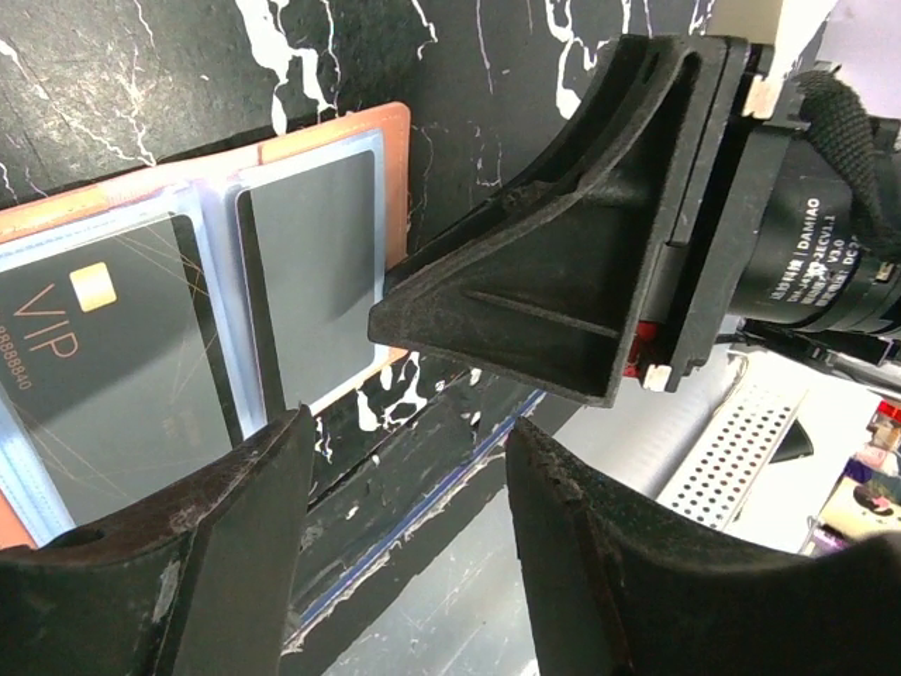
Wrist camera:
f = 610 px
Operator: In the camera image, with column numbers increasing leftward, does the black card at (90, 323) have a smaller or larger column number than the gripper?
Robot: Larger
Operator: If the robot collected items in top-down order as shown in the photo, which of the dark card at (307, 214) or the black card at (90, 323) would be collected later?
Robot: The black card
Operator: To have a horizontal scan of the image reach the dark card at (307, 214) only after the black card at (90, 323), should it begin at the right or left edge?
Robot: Left
